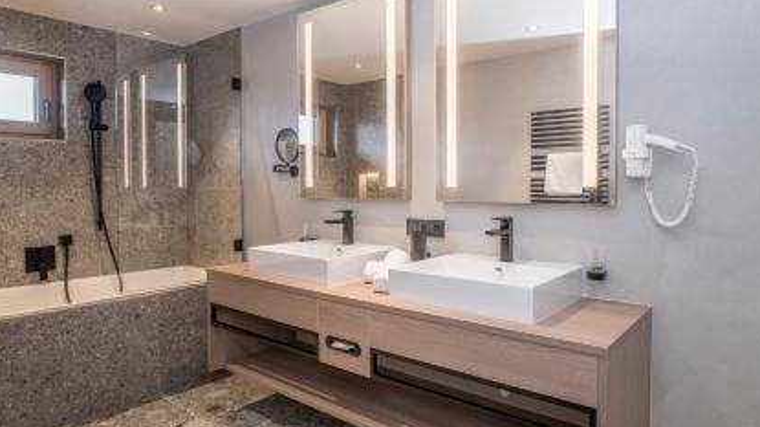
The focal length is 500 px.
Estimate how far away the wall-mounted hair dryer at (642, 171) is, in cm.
170.3
